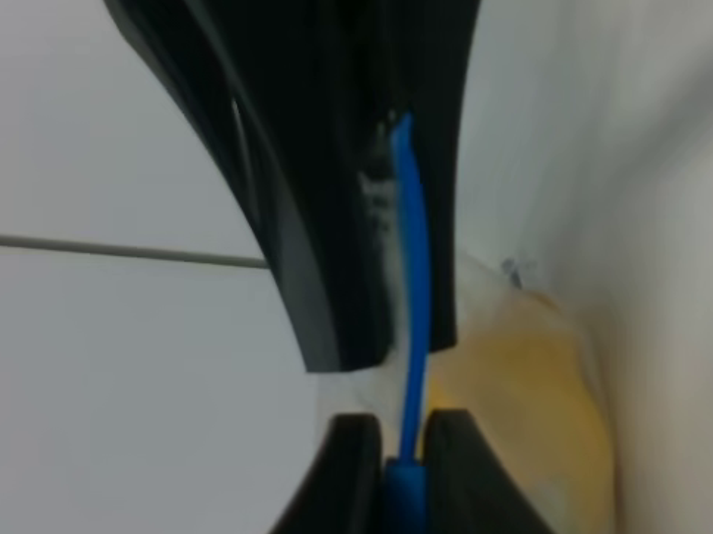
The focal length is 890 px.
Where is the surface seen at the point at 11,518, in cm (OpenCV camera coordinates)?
(-14.9, 10.9, 39.5)

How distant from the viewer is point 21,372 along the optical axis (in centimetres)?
41.2

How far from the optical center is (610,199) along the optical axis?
0.260 m

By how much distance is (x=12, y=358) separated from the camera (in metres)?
0.413

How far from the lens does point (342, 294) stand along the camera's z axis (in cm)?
11.5

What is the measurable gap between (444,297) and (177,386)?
32.7cm

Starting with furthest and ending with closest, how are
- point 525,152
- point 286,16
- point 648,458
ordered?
point 525,152, point 648,458, point 286,16

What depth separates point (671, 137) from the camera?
233mm

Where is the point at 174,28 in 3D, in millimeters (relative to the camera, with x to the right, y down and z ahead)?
(-26, -34, 127)

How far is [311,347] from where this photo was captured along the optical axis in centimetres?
12.3

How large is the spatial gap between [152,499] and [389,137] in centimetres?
33.6

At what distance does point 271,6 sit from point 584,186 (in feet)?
0.622

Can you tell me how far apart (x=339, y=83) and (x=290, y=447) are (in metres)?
0.339

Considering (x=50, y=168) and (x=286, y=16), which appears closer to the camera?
(x=286, y=16)

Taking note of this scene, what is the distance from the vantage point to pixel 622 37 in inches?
10.36

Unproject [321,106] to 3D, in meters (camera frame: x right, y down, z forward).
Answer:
(-0.004, -0.020, 0.110)

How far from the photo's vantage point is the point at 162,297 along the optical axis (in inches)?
17.09

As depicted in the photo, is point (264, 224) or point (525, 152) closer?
point (264, 224)

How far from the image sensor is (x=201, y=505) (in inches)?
16.30

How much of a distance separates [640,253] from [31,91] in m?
0.323

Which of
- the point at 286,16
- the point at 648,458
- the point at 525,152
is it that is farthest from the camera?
the point at 525,152

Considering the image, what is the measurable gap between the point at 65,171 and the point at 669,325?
314mm

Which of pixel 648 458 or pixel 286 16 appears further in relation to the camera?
pixel 648 458
